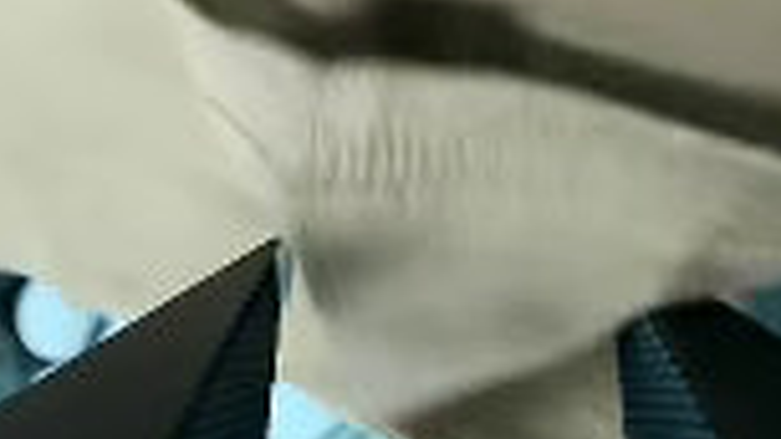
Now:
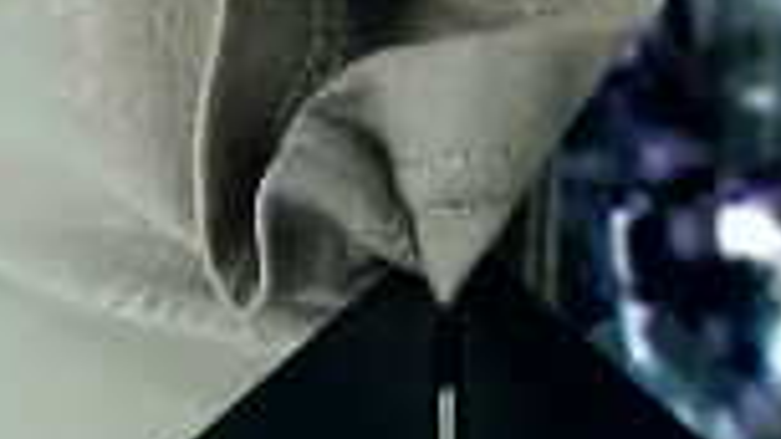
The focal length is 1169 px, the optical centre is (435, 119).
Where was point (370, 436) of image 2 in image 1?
on the gripper
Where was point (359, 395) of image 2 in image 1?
on the gripper
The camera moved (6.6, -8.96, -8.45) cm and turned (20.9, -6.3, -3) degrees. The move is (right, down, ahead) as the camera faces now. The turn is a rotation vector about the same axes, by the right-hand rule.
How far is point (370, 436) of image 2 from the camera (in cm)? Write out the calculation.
Match in image 1: it moves with the camera, so can't triangulate
Depth by eye: about 13.1 cm
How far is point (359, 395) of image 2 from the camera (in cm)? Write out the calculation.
Match in image 1: it moves with the camera, so can't triangulate
Depth by eye: about 13.9 cm
